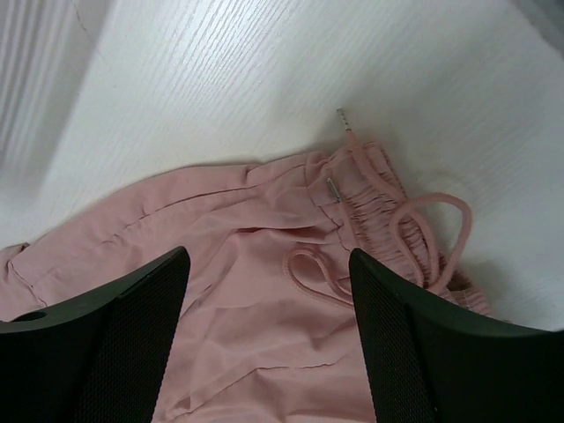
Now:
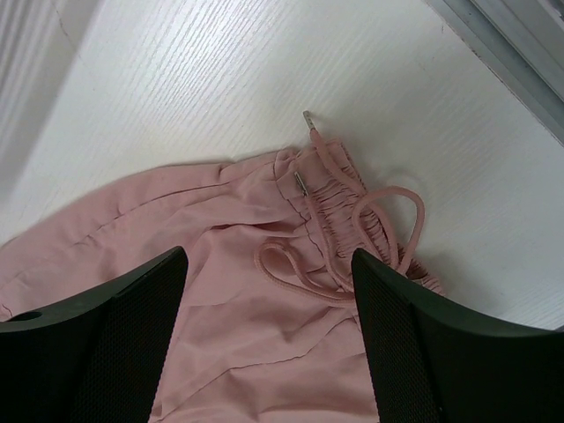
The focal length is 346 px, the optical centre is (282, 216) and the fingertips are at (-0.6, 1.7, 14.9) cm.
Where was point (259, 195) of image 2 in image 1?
[288, 201]
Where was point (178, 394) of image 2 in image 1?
[205, 390]
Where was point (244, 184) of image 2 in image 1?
[272, 189]
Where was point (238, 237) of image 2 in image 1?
[266, 242]
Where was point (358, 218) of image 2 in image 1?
[396, 227]
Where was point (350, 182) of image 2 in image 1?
[388, 189]
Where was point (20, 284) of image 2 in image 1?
[53, 279]
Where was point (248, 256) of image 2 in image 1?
[276, 261]
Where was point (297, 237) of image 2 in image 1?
[328, 244]
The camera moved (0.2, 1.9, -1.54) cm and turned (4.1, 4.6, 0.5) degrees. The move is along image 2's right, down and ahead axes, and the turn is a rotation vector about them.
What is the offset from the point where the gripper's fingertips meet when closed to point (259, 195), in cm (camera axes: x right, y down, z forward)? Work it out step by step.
In image 1: (288, 201)
Lens distortion: small
Corrected for the turn = (288, 201) rotated by (-4.1, -4.6, -0.5) degrees = (260, 226)
Disparity in y = 226 − 195 = 31 px
Pixels from centre = 226 − 216 = 10 px
Depth = (focal length × move down − pixels from centre × move ahead) ÷ disparity = (346 × 1.9 − 10 × (-1.54)) ÷ 31 = (657.4 − (-15.4)) ÷ 31 = 672.8 ÷ 31 = 21.7 cm
Right of the camera = (x − centre x) × depth ÷ focal length = (259 − 282) × 21.7 ÷ 346 = -1.4 cm
Down from the camera = (y − centre y) × depth ÷ focal length = (195 − 216) × 21.7 ÷ 346 = -1.3 cm
Offset = (right, down, depth) − fingertips = (-1.4, -1.3, 21.7) − (-0.6, 1.7, 14.9) = (-0.8, -3.0, 6.8) cm
Would closing now pinch that exact spot? no
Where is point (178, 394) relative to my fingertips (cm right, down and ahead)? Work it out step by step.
In image 1: (205, 390)
Lens distortion: small
Corrected for the turn = (205, 390) rotated by (-4.1, -4.6, -0.5) degrees = (173, 427)
Disparity in y = 427 − 394 = 33 px
Pixels from centre = 427 − 216 = 211 px
Depth = (focal length × move down − pixels from centre × move ahead) ÷ disparity = (346 × 1.9 − 211 × (-1.54)) ÷ 33 = (657.4 − (-324.94)) ÷ 33 = 982.34 ÷ 33 = 29.8 cm
Right of the camera ≈ -9.0 cm
Down from the camera ≈ 15.5 cm
Offset = (right, down, depth) − fingertips = (-9.0, 15.5, 29.8) − (-0.6, 1.7, 14.9) = (-8.4, 13.8, 14.9) cm
Would closing now pinch that exact spot? no
